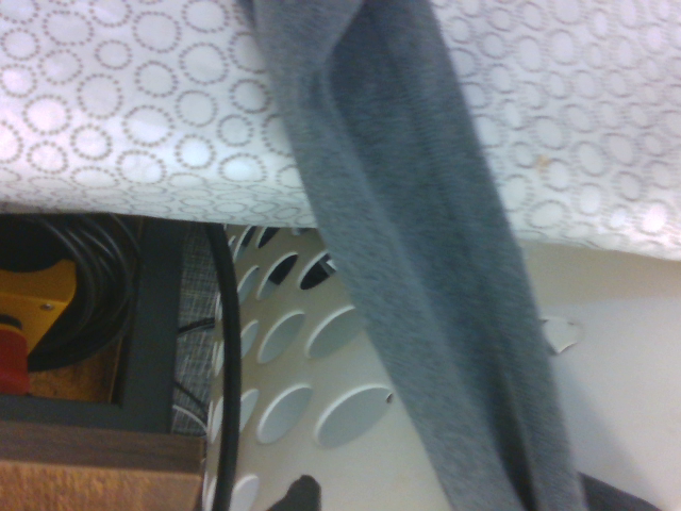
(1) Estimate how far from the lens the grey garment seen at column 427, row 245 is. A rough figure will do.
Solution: From where the picture was taken, the grey garment seen at column 427, row 245 is about 24 cm away.
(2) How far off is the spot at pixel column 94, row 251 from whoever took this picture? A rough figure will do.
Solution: From the lens, the spot at pixel column 94, row 251 is about 44 cm away.
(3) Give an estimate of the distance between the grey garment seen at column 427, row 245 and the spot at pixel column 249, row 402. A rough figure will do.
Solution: The vector from the grey garment seen at column 427, row 245 to the spot at pixel column 249, row 402 has a length of 24 cm.
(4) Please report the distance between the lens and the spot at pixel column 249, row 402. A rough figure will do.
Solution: The spot at pixel column 249, row 402 is at a depth of 44 cm.
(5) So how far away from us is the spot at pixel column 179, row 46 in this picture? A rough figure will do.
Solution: The photo places the spot at pixel column 179, row 46 at a depth of 24 cm.
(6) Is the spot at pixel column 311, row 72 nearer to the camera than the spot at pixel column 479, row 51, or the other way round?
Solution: From the camera's viewpoint, the closer of the spot at pixel column 479, row 51 and the spot at pixel column 311, row 72 is the spot at pixel column 311, row 72.
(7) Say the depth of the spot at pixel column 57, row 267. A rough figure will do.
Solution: The camera sees the spot at pixel column 57, row 267 at a depth of 44 cm.
